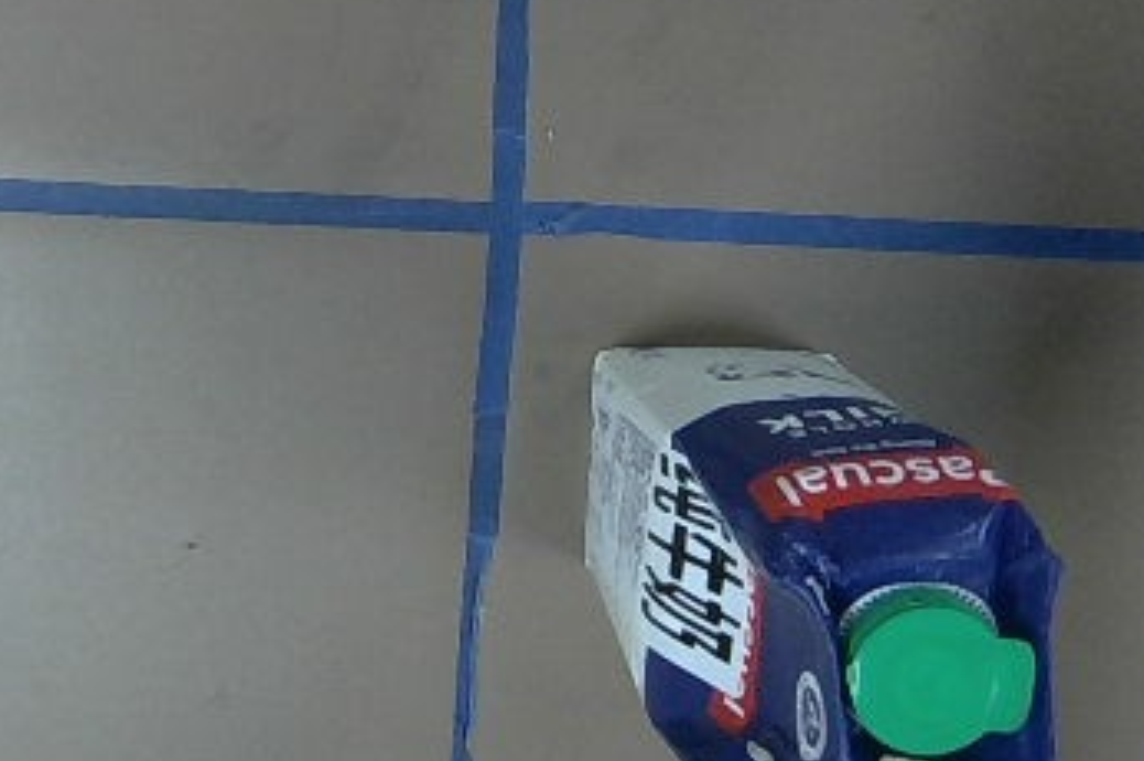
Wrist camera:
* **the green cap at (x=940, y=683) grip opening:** 3.6 cm
